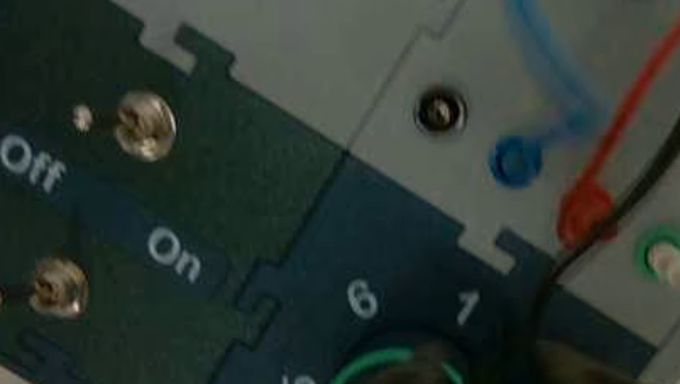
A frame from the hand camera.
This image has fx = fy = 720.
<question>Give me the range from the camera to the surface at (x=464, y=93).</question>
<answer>I'd say 183 mm.</answer>
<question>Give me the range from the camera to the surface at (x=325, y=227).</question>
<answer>I'd say 195 mm.</answer>
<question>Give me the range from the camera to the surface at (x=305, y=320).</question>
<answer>I'd say 200 mm.</answer>
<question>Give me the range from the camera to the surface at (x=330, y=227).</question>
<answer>I'd say 195 mm.</answer>
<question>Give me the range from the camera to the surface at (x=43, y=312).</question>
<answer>I'd say 212 mm.</answer>
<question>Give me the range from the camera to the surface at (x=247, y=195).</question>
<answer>I'd say 198 mm.</answer>
